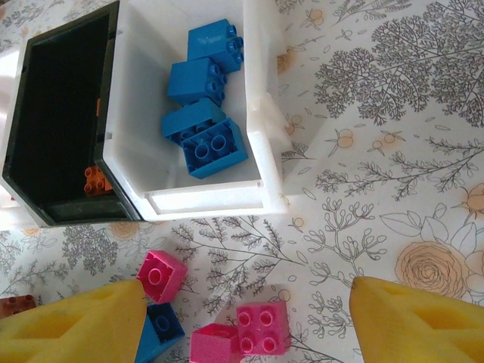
fingertips to the blue brick at column 215, row 149 under 20 centimetres? Write 1 for yes and 0 for no.
1

Measure the sideways offset of the pink brick at column 162, row 274 from the jaws. [centimeters] Say it as you would aloud.
seven centimetres to the left

Which way, up or down in its own camera frame, should the end effector shift to point directly at the orange-brown lego brick at column 12, row 305?
down

Is the orange-brown lego brick at column 12, row 305 to the gripper's left or to its right?
left

How far ahead, along the approach direction, is the orange-brown lego brick at column 12, row 305 from the gripper fingers? [centimeters] Say it as you would aloud.
fifteen centimetres

TCP to the magenta brick at column 214, row 343, side/vertical/depth components? [centimeters] Say it as you would aloud.
two centimetres to the left, eleven centimetres down, six centimetres forward

Going 30 centimetres along the direction the fingers point: short of the pink brick at column 162, row 274 still? Write 1 for yes and 0 for no.
0

